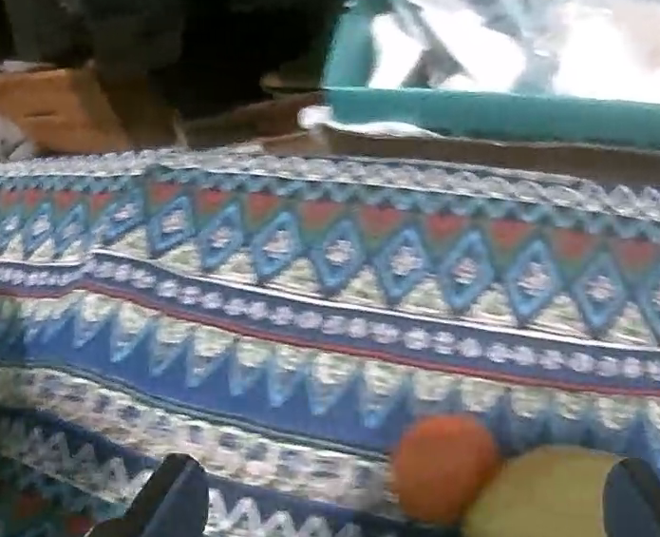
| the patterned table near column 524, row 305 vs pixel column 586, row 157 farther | Pixel column 586, row 157. |
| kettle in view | Nope. |
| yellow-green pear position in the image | column 547, row 524 |
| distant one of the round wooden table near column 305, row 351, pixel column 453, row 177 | Round wooden table not found. |
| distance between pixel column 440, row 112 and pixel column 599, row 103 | 12 cm. |
